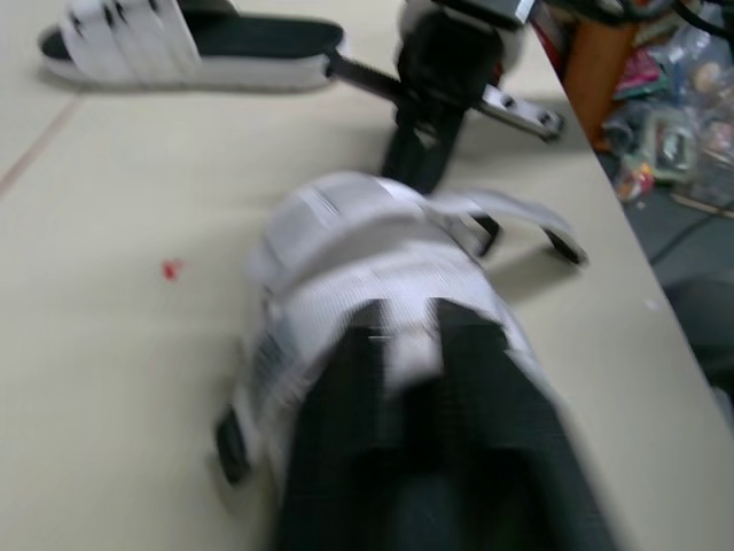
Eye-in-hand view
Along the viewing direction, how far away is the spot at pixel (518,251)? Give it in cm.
24.4
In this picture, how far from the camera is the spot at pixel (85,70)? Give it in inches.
13.5
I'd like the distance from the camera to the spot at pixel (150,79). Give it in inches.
13.5
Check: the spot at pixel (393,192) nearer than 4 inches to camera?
No.
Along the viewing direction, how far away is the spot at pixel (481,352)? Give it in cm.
7.6
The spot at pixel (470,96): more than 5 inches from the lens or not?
Yes.
